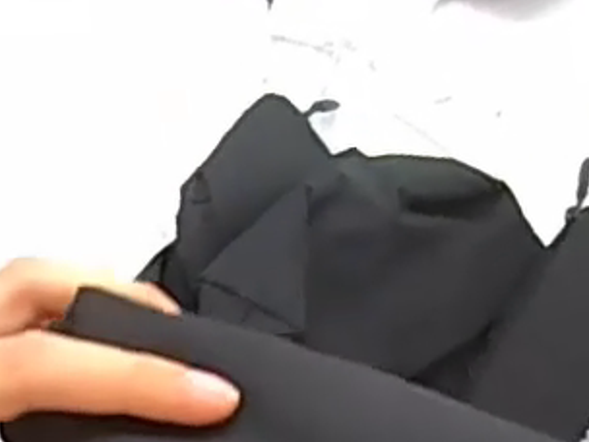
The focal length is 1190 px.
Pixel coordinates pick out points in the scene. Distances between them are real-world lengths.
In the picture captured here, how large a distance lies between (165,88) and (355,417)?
15.67 inches

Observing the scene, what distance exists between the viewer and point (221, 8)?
643 millimetres

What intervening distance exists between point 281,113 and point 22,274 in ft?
0.967

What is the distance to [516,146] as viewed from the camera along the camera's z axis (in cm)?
62.3

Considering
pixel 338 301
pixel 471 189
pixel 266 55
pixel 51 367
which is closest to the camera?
pixel 51 367

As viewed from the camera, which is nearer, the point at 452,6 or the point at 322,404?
the point at 322,404

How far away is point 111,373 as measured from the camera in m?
0.263

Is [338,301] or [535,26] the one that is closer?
[338,301]

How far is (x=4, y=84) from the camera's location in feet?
2.126

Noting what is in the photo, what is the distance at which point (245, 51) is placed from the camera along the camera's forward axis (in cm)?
63.6

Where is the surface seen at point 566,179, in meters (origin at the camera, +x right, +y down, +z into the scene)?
(0.138, -0.022, 0.614)

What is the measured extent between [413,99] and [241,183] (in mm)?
140

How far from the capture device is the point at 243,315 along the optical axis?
0.509 metres

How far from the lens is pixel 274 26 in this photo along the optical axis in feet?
2.092

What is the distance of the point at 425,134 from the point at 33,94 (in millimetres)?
215

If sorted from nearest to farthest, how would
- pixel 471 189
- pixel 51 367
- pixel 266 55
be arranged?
pixel 51 367
pixel 471 189
pixel 266 55

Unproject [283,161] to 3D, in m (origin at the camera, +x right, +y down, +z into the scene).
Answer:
(-0.005, -0.027, 0.541)

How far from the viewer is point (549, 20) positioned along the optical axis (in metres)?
0.638

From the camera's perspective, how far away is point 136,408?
26.3 cm

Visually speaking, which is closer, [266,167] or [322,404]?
[322,404]

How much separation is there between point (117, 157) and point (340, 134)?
0.398ft

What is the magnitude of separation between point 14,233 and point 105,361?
15.61 inches

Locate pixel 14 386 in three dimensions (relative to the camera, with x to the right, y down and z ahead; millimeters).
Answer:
(-61, 36, 262)
